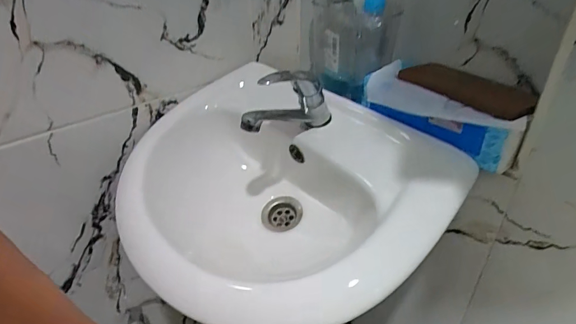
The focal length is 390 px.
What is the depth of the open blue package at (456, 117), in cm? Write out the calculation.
Edges: (364, 80), (518, 146)
Actual size ~ 20.5 cm
Size in pixels = sqrt((518 - 364)**2 + (146 - 80)**2) = 168 px
Distance from the camera = focal length * actual size / size in pixels = 390 * 20.5 / 168 = 47.6 cm
